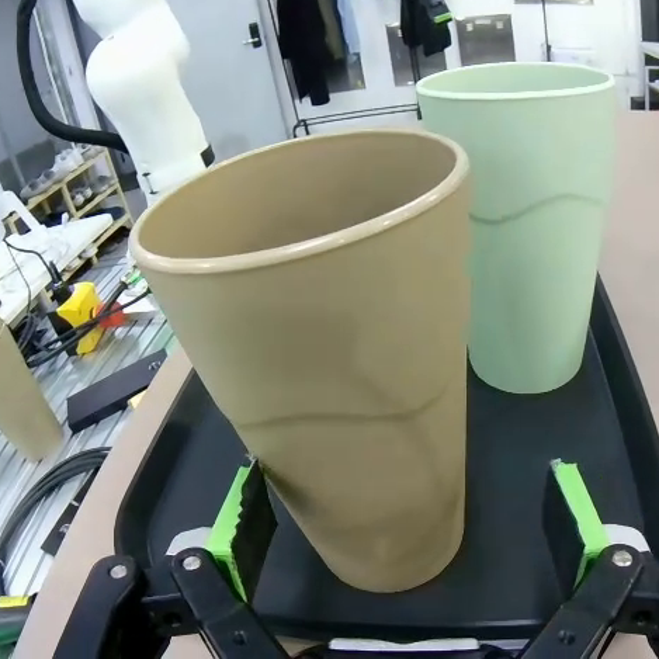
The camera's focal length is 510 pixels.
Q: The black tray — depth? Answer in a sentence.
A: The black tray is at a depth of 18 centimeters.
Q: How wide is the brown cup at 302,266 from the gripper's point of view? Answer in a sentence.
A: The true width of the brown cup at 302,266 is 7 centimeters.
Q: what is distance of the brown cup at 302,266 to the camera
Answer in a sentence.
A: From where the picture was taken, the brown cup at 302,266 is about 9 centimeters away.
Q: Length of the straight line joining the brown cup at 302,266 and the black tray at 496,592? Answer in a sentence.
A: The distance of the brown cup at 302,266 from the black tray at 496,592 is about 16 centimeters.
